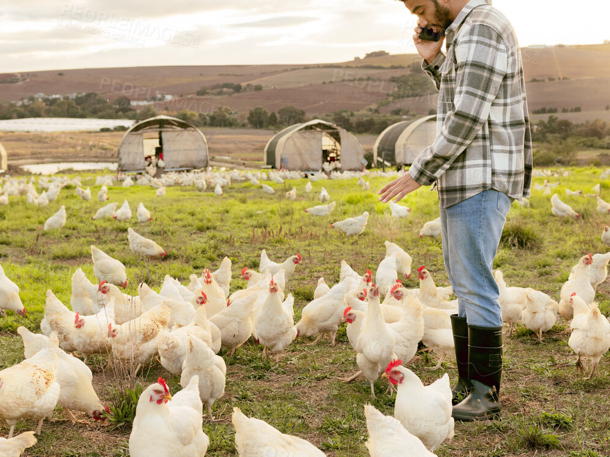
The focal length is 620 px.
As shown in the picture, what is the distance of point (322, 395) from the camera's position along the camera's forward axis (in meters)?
4.76

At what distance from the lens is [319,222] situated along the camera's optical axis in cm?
1283

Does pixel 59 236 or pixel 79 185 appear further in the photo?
pixel 79 185

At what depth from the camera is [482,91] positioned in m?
3.64

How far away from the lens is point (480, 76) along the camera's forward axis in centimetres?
363

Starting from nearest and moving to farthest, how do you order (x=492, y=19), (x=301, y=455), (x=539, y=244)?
(x=301, y=455)
(x=492, y=19)
(x=539, y=244)

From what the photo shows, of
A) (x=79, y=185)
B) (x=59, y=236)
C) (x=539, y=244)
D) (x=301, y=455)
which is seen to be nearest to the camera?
(x=301, y=455)

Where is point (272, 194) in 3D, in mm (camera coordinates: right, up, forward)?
(-940, 1032, 19109)

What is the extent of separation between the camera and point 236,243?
10750 millimetres

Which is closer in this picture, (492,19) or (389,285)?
(492,19)

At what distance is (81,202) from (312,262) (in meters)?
10.1

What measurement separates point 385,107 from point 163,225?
41106 mm

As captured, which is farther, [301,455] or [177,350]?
[177,350]

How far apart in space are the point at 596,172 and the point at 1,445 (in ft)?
79.2

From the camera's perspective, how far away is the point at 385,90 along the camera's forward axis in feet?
164

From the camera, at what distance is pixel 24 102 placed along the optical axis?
52.7 metres

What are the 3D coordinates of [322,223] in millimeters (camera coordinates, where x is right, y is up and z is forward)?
(365, 108, 12645)

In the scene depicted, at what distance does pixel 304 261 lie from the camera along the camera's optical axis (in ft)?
30.8

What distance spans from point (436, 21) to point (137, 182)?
71.1 feet

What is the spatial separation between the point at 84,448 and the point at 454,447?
2.30 meters

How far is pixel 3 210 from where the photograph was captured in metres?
14.5

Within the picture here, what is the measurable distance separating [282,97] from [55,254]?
42.6m

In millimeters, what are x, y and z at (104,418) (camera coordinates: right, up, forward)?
(-1348, -1296, 4456)
